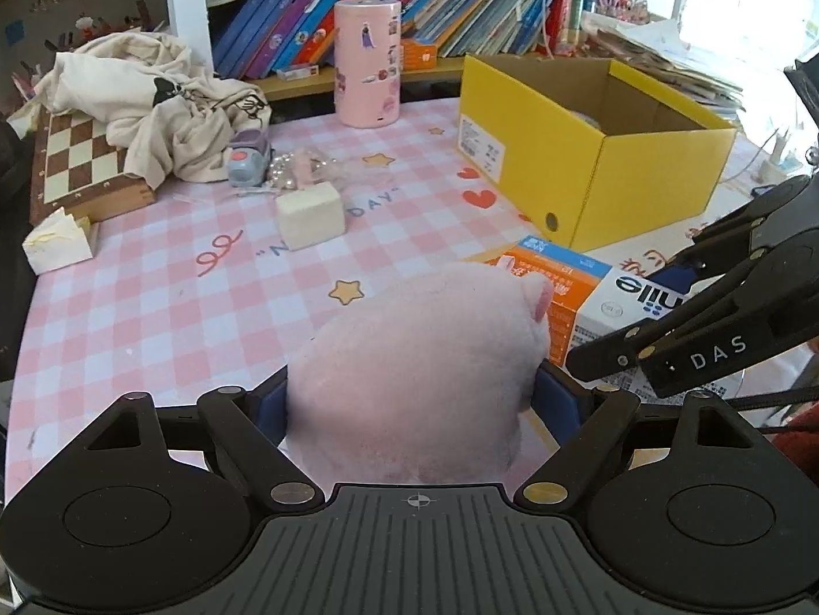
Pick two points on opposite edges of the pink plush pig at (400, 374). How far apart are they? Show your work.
Real span ≈ 7.3 cm
Edge pixels: (288, 378), (536, 370)
Apparent span = sqrt((536 - 288)^2 + (378 - 370)^2) = 248 px
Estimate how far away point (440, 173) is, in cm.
45.9
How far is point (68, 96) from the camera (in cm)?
29.3
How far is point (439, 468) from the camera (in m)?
0.103
